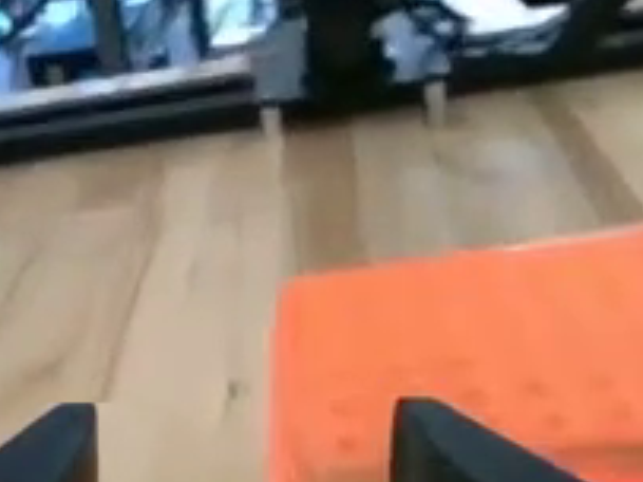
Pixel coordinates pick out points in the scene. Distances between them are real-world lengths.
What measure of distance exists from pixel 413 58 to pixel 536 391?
447mm

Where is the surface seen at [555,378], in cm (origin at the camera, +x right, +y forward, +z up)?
(6.0, 28.0, -3.6)

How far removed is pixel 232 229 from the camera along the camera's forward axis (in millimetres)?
553

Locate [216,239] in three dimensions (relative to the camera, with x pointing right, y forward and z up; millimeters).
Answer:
(-57, 547, 1)

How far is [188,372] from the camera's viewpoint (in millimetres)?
429

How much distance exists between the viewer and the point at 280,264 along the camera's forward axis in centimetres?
50.9

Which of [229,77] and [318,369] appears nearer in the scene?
[318,369]

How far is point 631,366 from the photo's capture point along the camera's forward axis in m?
0.282

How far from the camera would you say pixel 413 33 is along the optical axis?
2.339 ft

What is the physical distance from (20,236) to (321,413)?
36.4 cm

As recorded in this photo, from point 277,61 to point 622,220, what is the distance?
296mm

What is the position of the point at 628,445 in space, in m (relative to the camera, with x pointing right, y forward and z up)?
(0.071, 0.256, -0.049)

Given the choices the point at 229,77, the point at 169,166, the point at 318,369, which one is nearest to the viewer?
the point at 318,369

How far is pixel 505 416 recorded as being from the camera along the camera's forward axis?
0.875 feet

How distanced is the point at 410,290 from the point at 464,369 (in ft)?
0.171

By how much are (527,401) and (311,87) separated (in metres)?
0.445

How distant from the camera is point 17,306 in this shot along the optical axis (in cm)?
50.6

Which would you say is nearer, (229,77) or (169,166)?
(169,166)

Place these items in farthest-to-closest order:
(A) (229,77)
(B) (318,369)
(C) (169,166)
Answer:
1. (A) (229,77)
2. (C) (169,166)
3. (B) (318,369)

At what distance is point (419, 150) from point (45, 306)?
243 millimetres

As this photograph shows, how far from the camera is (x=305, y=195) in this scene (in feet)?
1.919

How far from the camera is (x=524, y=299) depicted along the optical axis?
1.049ft
